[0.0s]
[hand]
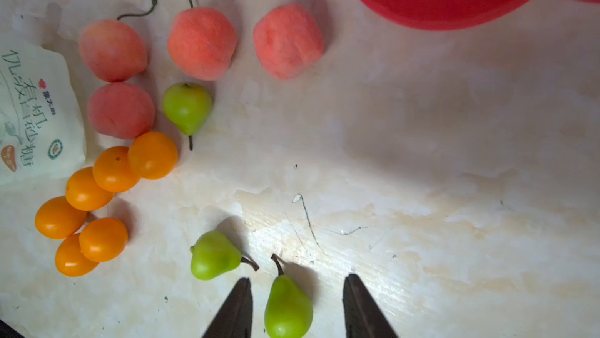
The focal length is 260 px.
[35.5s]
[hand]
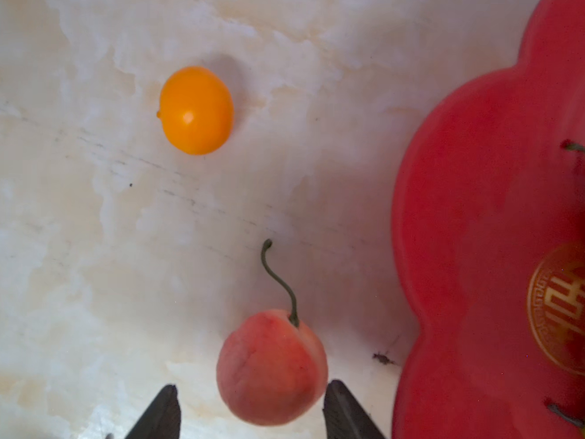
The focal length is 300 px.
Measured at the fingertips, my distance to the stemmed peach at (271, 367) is 1.2 cm.
